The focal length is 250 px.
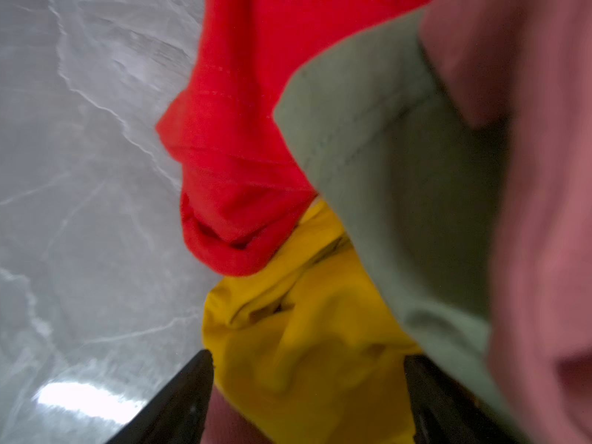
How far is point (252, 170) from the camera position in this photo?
7.7 cm

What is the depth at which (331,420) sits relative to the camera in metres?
0.093

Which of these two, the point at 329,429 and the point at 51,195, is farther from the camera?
the point at 51,195

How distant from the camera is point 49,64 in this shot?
15.1 centimetres

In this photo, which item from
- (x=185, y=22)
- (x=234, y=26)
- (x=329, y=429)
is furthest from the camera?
(x=185, y=22)

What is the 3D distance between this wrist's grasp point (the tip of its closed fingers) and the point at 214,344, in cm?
4.3

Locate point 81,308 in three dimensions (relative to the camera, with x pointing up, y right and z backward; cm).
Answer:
(-4.0, -10.6, -12.9)

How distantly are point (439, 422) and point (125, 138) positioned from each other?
0.186m

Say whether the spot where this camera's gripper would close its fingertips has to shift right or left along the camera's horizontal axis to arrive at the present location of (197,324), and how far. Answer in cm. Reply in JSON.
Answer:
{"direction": "left", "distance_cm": 5.5}

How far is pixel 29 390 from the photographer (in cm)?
12.0

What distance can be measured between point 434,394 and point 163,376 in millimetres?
123

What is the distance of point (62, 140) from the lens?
14.3cm

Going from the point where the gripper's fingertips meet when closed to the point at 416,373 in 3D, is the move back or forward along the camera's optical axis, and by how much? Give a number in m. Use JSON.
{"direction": "back", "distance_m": 0.018}

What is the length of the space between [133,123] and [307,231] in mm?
127

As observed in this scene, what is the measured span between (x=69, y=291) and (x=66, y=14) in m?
0.156

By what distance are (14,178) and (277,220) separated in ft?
0.484

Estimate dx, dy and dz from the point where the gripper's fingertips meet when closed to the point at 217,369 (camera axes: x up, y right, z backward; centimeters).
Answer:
(-0.7, -3.6, -1.0)

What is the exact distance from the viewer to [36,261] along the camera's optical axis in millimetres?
130

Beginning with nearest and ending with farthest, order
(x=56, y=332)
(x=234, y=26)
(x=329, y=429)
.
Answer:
1. (x=234, y=26)
2. (x=329, y=429)
3. (x=56, y=332)

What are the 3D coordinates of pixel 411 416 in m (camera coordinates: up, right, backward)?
(-0.066, 0.042, -0.089)

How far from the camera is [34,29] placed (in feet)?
0.505

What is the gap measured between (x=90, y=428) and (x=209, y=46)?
0.524ft

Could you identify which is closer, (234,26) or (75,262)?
(234,26)

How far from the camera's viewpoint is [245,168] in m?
0.076

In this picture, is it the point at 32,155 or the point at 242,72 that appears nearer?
the point at 242,72

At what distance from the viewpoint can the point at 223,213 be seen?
3.31 inches

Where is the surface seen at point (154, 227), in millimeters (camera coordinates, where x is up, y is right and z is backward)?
(-3, -77, -140)
